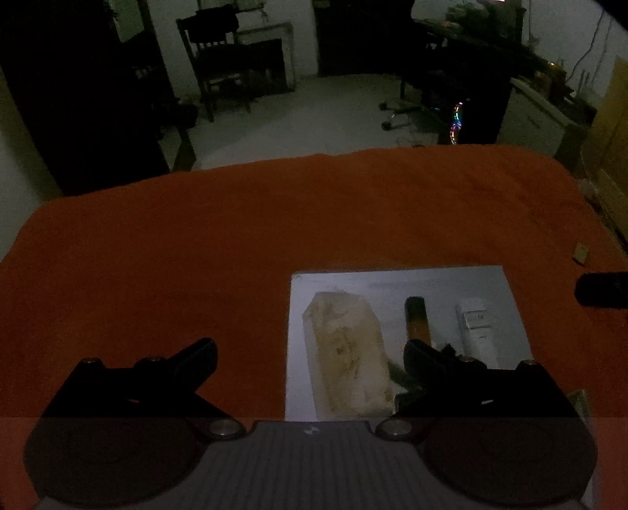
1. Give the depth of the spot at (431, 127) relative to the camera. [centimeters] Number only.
189.1
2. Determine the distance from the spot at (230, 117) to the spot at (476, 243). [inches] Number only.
98.0
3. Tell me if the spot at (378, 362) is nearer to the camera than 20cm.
no
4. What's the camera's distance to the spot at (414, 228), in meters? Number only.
0.591
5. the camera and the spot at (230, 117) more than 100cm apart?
yes
